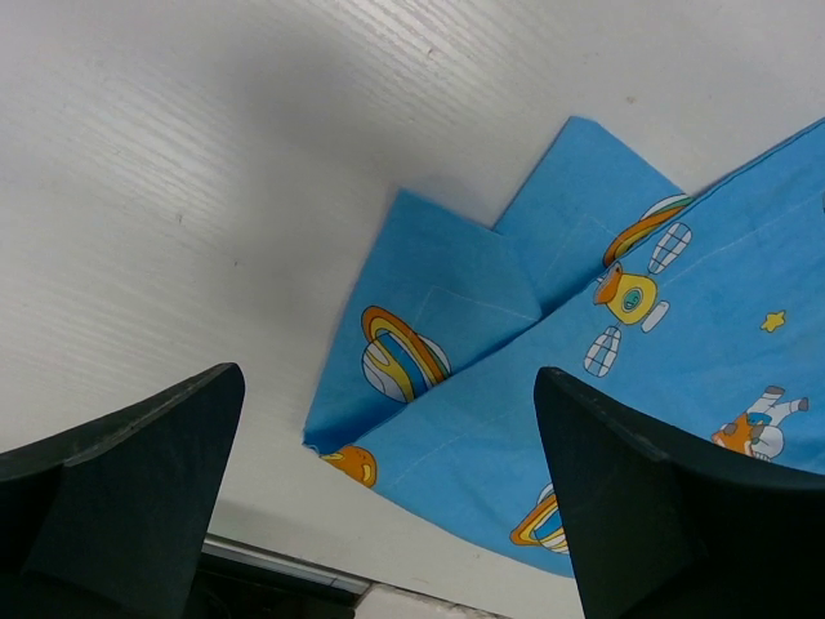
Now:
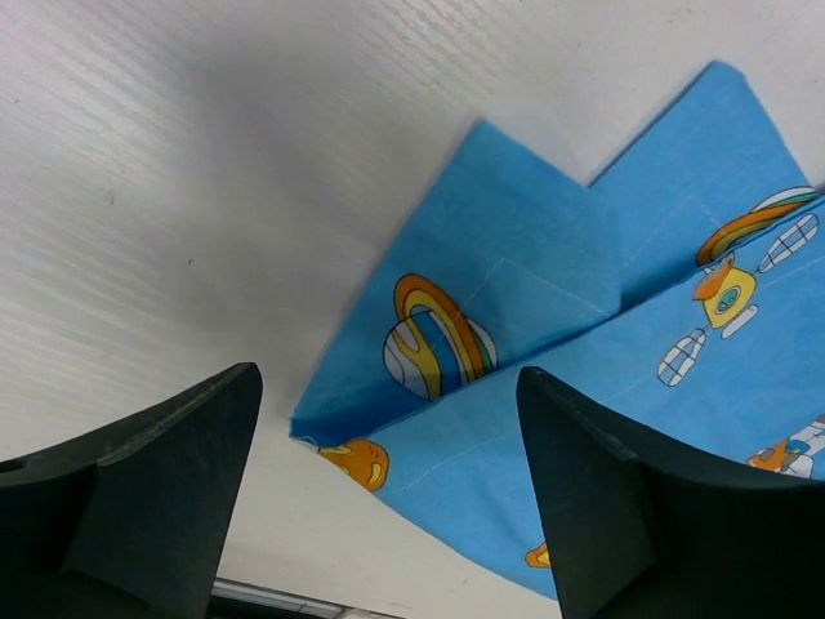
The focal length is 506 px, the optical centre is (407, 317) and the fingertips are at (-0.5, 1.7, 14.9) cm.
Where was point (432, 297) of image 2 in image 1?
[389, 321]
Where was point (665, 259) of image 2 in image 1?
[578, 267]
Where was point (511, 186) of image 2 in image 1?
[431, 232]
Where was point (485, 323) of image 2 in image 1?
[433, 337]
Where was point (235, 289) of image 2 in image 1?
[266, 289]
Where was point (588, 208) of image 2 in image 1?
[497, 240]
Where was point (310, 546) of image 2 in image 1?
[335, 522]
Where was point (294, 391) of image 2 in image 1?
[301, 406]
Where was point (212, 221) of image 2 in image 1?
[249, 233]
